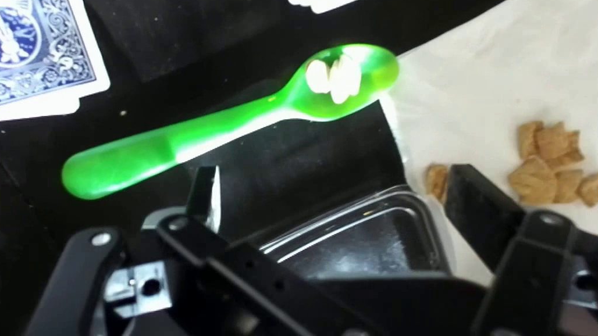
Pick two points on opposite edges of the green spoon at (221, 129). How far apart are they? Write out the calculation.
Actual span ≈ 15.9 cm
Edge pixels: (72, 193), (395, 57)
Apparent span = sqrt((395 - 72)^2 + (193 - 57)^2) = 350 px
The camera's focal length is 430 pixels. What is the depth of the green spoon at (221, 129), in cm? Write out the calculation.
Depth = focal length * actual span / apparent span = 430 * 15.9 / 350 = 19.5 cm
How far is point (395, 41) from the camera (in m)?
0.21
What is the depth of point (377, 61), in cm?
19.6
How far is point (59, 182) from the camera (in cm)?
19.2
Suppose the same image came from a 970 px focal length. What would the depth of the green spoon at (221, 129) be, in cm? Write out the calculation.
Depth = focal length * actual span / apparent span = 970 * 15.9 / 350 = 44.1 cm
